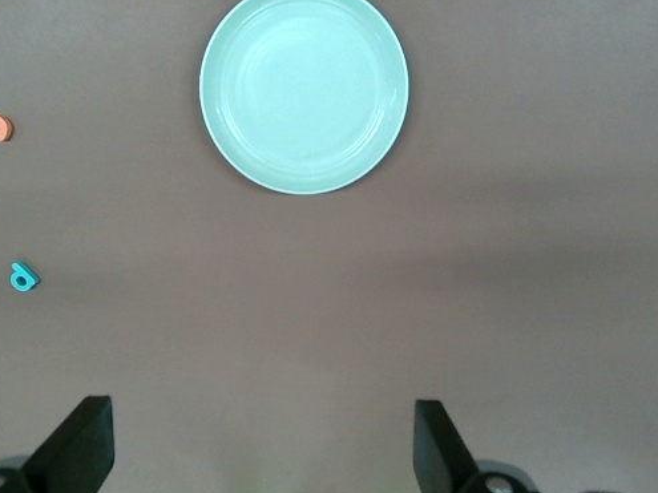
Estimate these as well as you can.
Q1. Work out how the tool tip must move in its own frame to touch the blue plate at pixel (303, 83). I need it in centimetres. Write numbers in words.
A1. Two centimetres right, sixteen centimetres up, thirty-six centimetres forward.

